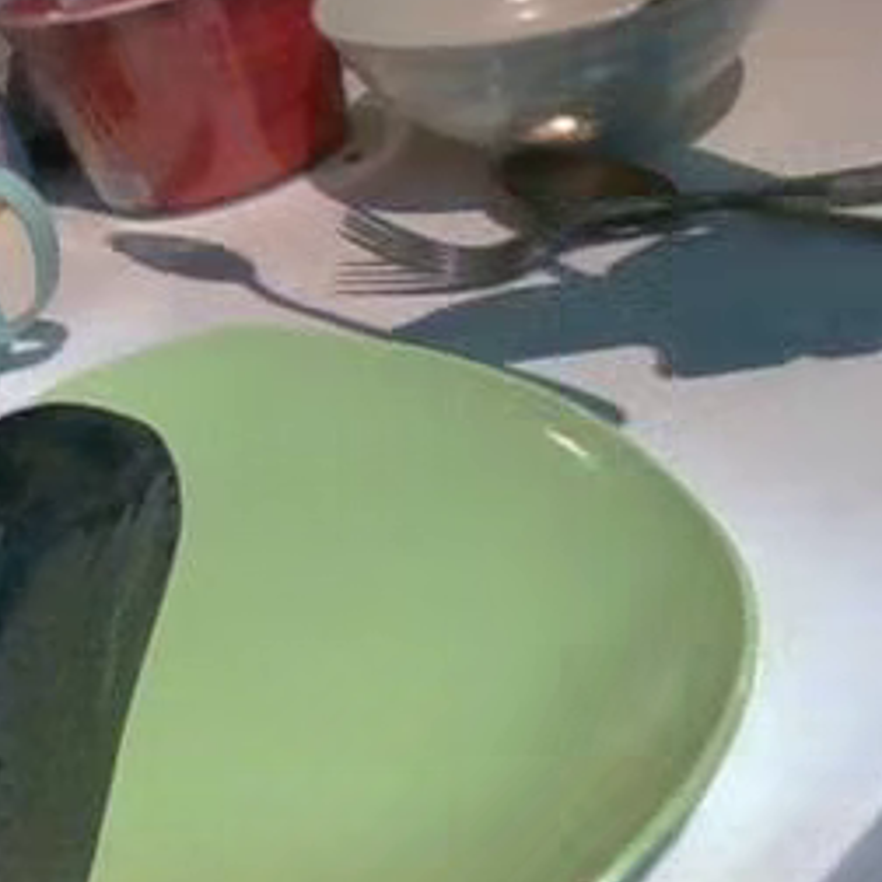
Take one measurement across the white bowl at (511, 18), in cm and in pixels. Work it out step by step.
True size ≈ 14.0 cm
Edges: (324, 28), (764, 5)
Size in the image = √((764 − 324)² + (28 − 5)²) = 441 px
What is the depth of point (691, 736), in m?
0.230
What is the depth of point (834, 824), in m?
0.230
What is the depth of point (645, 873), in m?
0.228
